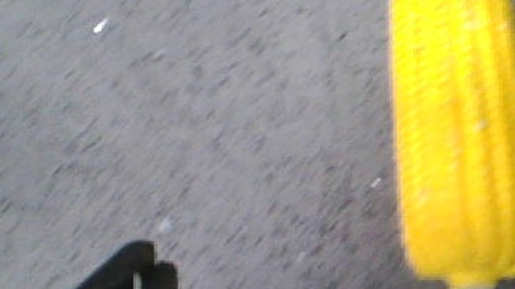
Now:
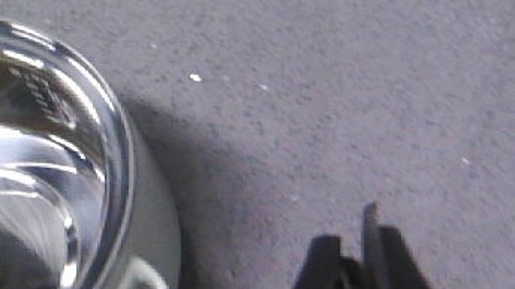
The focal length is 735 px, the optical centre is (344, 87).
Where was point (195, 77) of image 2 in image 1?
out of view
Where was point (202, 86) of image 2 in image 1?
out of view
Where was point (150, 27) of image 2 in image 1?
out of view
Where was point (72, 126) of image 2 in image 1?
out of view
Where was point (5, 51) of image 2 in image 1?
out of view
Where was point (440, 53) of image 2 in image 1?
out of view
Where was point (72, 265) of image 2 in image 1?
out of view
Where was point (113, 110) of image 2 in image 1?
out of view
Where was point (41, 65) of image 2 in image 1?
out of view
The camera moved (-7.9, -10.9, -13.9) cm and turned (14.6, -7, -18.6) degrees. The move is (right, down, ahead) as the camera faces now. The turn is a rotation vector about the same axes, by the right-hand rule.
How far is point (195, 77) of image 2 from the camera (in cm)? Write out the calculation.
Same point in image 1: out of view, so can't triangulate
Depth by eye ≈ 55.9 cm
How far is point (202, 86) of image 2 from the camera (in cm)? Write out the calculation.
Same point in image 1: out of view, so can't triangulate
Depth by eye ≈ 55.5 cm
